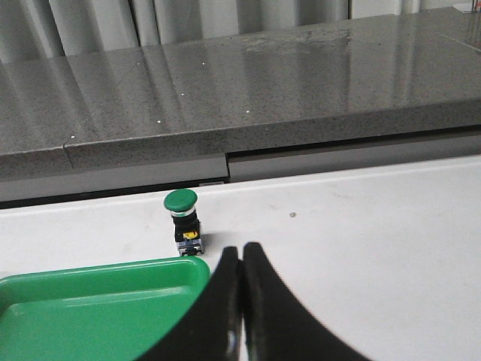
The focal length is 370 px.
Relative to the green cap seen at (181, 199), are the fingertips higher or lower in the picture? lower
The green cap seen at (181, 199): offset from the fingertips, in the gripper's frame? left 2.7 inches, down 4.2 inches, forward 11.2 inches
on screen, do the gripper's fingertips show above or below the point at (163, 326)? above
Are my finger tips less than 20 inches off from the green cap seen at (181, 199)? yes
